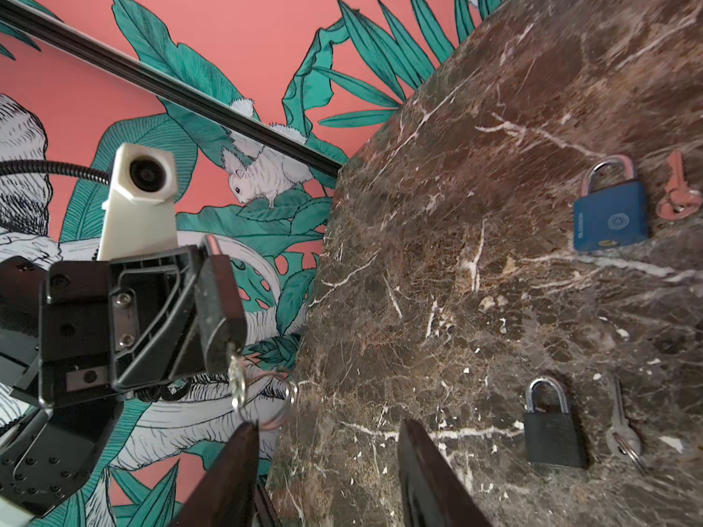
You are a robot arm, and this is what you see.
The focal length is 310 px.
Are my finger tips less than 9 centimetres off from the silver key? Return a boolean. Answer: false
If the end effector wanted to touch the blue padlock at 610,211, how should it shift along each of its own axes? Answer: 18.5 centimetres to the right, 2.2 centimetres up and 12.9 centimetres forward
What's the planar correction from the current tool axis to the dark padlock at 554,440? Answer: 14.3 centimetres to the right and 9.4 centimetres down
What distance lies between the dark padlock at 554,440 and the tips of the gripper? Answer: 18.3 centimetres
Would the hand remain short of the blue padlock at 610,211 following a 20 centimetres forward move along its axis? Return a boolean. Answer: false
